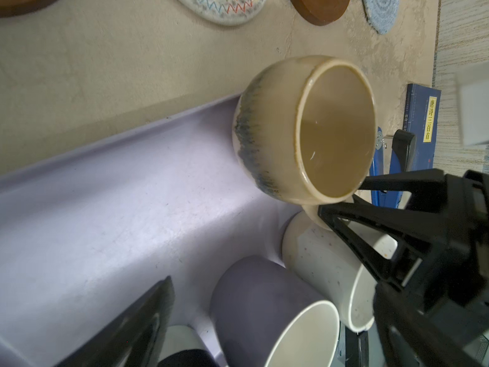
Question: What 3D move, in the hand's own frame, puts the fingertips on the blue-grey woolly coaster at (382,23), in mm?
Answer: right by 156, up by 136, forward by 297

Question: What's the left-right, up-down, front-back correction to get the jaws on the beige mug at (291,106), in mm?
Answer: right by 8, up by 70, forward by 47

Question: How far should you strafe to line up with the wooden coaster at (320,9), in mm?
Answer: right by 47

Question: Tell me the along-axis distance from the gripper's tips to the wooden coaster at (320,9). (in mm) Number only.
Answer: 199

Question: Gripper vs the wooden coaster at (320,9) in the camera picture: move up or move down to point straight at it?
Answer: up

